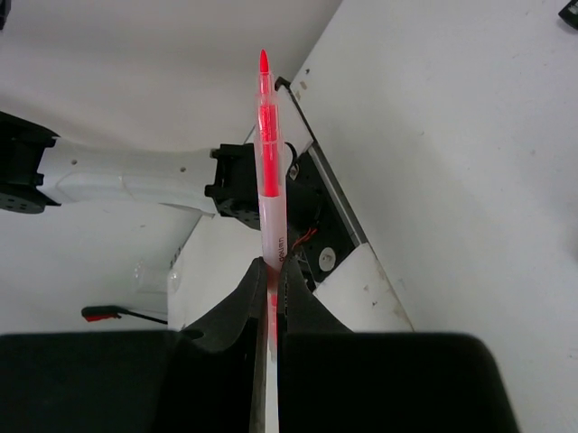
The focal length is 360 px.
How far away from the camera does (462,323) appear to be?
0.28 m

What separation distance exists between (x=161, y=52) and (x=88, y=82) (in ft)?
0.44

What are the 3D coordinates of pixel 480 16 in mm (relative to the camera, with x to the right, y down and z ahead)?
(183, -195, 339)

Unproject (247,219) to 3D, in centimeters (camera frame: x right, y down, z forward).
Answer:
(-4.9, 0.1, 41.1)

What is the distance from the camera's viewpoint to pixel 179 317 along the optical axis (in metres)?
0.84

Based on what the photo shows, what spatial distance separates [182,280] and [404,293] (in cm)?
66.2

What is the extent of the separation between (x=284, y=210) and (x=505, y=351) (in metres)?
0.23

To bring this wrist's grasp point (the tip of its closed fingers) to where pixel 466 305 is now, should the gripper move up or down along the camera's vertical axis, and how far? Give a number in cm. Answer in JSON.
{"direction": "down", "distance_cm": 5.0}

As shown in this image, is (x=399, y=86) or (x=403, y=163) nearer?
(x=403, y=163)

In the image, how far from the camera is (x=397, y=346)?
0.03m

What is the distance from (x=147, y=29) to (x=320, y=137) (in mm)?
332

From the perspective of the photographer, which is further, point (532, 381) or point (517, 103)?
point (517, 103)

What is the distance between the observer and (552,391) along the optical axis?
0.742ft

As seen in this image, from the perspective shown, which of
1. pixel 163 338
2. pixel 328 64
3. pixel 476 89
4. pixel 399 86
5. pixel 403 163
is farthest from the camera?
pixel 328 64

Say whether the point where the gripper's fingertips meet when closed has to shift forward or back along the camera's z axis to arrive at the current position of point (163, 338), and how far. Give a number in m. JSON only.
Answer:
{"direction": "back", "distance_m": 0.116}

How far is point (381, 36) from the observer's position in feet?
1.50

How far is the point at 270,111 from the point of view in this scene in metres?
0.10

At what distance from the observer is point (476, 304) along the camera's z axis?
10.98 inches

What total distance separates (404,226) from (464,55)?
177 millimetres

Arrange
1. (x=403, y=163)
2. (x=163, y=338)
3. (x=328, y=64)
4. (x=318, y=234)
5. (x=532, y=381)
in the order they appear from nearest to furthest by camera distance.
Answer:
(x=163, y=338), (x=532, y=381), (x=403, y=163), (x=318, y=234), (x=328, y=64)

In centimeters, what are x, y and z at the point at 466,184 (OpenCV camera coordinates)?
(15.4, -3.0, 31.1)

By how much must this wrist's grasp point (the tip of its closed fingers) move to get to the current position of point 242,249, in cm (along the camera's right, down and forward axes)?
(-8.2, 3.6, 49.7)

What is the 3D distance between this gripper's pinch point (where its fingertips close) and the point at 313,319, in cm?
6.8

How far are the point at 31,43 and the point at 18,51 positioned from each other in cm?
2.5

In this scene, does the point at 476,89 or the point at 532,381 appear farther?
the point at 476,89

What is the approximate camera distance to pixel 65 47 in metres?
0.56

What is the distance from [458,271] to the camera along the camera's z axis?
0.30 meters
